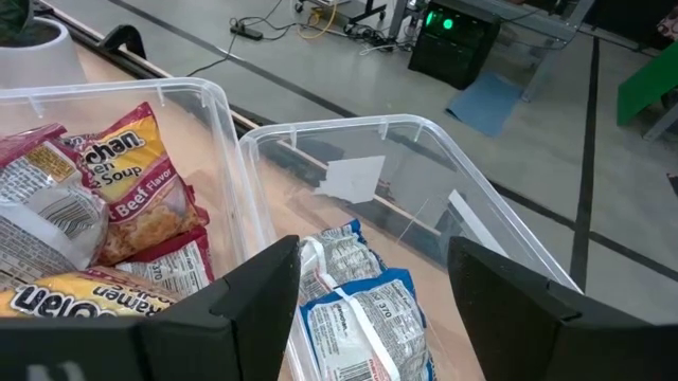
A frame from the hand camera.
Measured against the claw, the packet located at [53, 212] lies left.
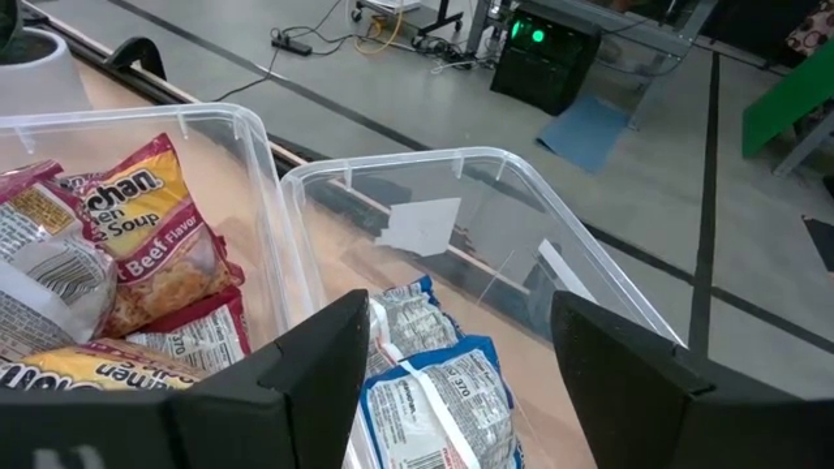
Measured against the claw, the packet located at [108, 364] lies left.
